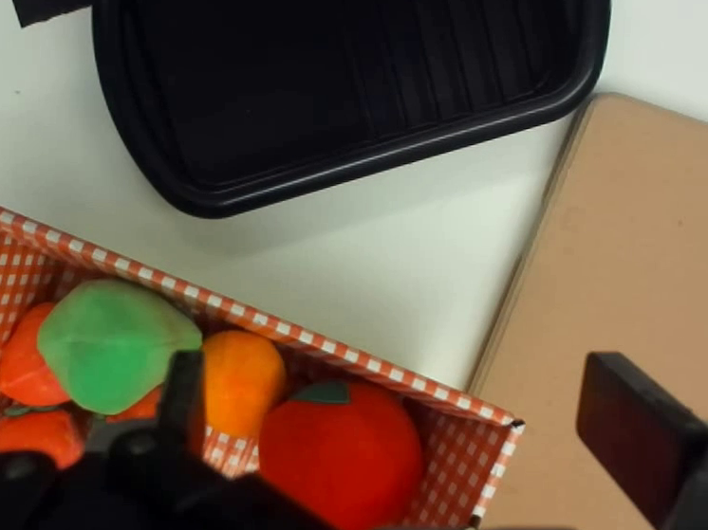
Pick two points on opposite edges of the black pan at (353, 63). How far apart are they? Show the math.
Real size ≈ 25.0 cm
Edges: (101, 80), (596, 80)
Size in pixels = 596 − 101 = 495 px
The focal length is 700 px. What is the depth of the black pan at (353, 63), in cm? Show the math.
Depth = focal length × real size / size in pixels = 700 × 25.0 / 495 = 35.4 cm
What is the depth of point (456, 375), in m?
0.400
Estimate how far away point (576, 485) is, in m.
0.387
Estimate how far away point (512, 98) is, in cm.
37.6
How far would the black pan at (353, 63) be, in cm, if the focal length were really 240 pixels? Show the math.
Depth = focal length × real size / size in pixels = 240 × 25.0 / 495 = 12.1 cm
